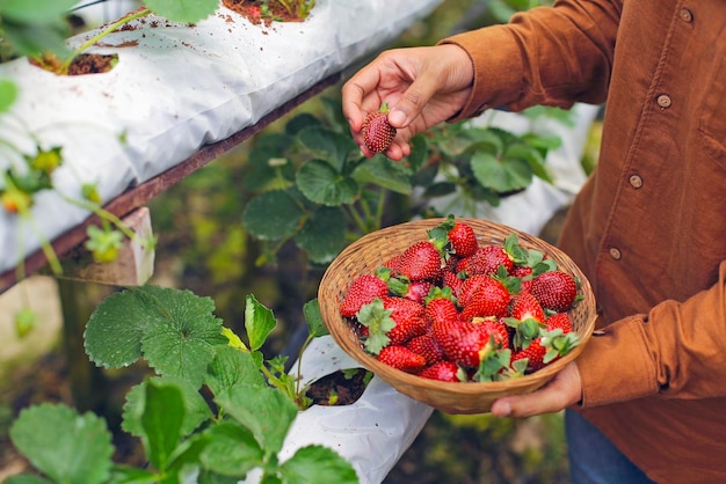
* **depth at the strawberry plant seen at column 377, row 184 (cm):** 140.2
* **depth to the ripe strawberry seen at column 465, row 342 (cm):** 99.0
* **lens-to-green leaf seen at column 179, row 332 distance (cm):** 105.4
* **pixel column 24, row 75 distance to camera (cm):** 93.1
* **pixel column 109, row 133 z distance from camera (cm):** 93.2
